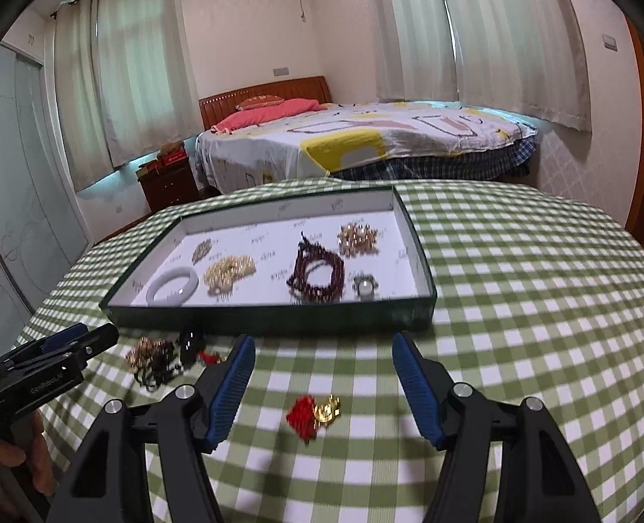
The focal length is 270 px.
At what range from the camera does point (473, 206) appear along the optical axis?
331mm

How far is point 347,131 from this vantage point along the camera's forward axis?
0.608 meters

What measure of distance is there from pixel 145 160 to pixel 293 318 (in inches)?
99.63

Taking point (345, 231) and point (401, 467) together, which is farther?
point (345, 231)

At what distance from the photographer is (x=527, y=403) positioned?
5.6 cm

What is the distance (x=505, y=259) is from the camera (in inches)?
9.06

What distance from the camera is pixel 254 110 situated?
1902mm

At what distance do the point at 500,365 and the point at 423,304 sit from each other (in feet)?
0.241

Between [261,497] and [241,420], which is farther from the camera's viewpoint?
[241,420]

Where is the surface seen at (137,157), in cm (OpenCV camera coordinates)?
(-161.3, -94.0, 178.7)

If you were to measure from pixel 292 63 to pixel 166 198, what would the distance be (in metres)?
1.884

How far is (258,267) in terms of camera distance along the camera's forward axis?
28.0cm

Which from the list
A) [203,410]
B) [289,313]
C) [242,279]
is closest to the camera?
[203,410]

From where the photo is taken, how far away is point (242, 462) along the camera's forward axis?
11.8cm

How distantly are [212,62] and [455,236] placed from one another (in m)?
2.712

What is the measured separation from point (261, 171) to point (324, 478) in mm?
780

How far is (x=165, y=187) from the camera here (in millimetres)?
1830

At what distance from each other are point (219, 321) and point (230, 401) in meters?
0.124

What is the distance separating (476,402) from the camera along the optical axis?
0.208 ft

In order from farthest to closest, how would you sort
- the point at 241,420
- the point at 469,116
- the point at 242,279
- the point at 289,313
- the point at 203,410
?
the point at 469,116, the point at 242,279, the point at 289,313, the point at 241,420, the point at 203,410

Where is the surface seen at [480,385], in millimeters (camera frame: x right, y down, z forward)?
(102, 78, 134)

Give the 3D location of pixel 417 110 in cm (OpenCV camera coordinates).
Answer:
(49.7, -79.3, 116.2)

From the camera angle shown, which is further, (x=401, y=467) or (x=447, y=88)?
(x=447, y=88)
